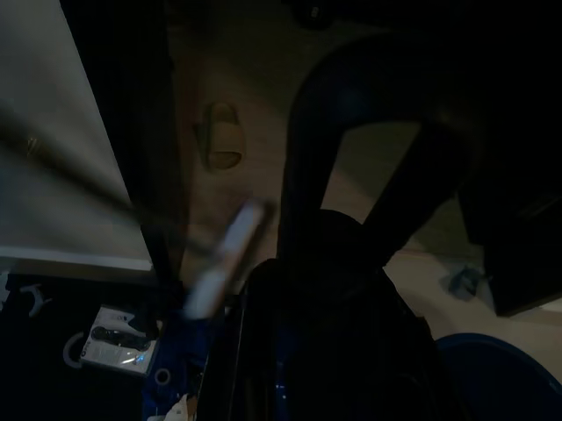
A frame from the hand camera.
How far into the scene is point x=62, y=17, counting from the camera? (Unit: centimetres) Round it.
Point x=62, y=17 appears at a camera distance of 27 cm.
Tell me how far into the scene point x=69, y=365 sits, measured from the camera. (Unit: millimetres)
Relative to the camera, point x=69, y=365 sits at a depth of 602 mm.
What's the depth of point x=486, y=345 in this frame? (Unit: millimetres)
Measured from the camera, point x=486, y=345 is 497 mm away.
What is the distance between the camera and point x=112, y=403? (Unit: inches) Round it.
The camera is separated from point x=112, y=403 by 23 in.
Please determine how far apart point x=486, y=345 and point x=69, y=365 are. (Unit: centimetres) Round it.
The distance from point x=486, y=345 to point x=69, y=365 is 66 cm.
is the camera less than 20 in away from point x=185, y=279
No.
